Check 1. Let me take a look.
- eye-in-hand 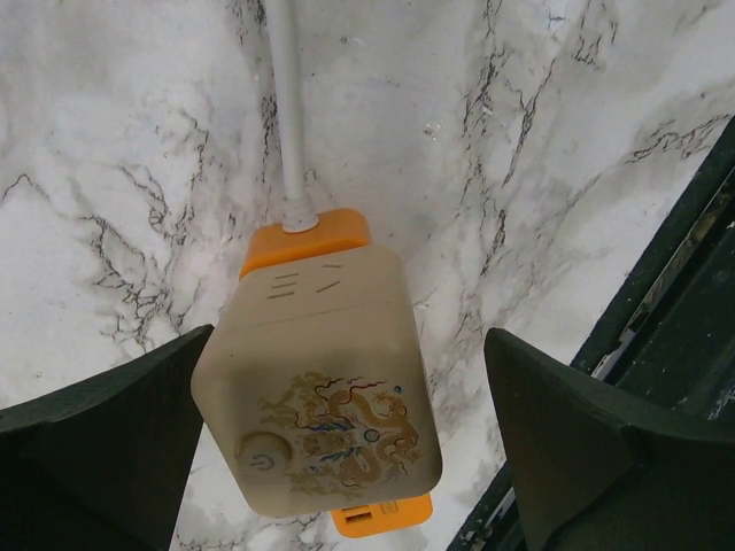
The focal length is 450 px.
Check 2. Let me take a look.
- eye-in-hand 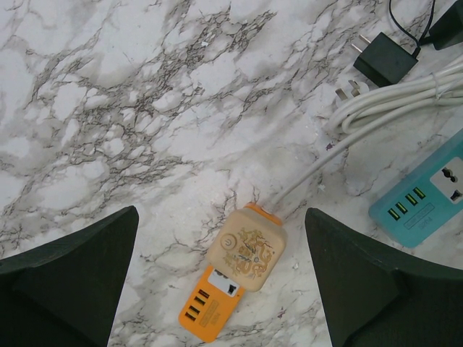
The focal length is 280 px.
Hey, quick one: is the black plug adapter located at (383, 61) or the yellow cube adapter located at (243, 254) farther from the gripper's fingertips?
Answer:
the black plug adapter
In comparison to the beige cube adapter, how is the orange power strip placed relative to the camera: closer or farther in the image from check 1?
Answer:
farther
